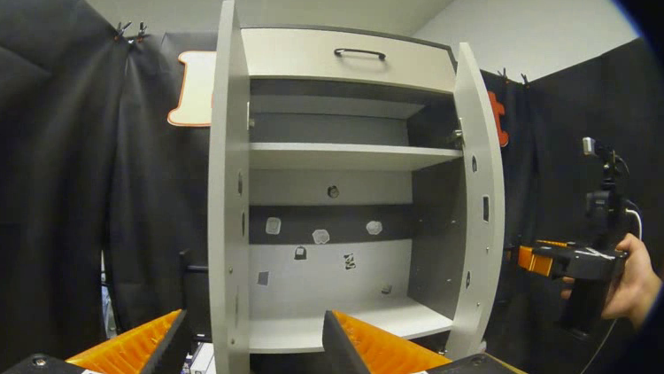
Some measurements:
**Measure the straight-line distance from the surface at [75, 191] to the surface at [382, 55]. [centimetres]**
Somewhere around 80 centimetres.

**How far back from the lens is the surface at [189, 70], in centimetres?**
77 centimetres, roughly.

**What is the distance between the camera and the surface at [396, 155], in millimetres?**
610 millimetres or so.

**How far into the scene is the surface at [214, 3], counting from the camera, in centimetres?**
The surface at [214, 3] sits about 162 centimetres away.

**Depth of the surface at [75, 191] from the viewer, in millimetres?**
I'd estimate 471 millimetres.

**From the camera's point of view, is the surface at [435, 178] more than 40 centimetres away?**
yes

